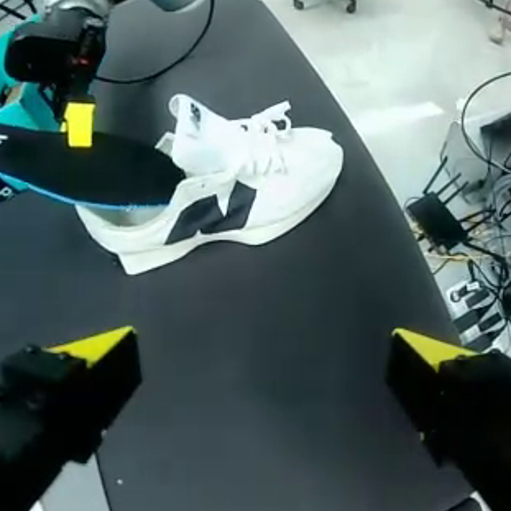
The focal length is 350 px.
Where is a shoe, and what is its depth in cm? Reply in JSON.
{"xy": [260, 173], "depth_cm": 34.4}
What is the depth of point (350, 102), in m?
1.508
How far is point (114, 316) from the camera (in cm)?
36.5
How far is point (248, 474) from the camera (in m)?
0.264
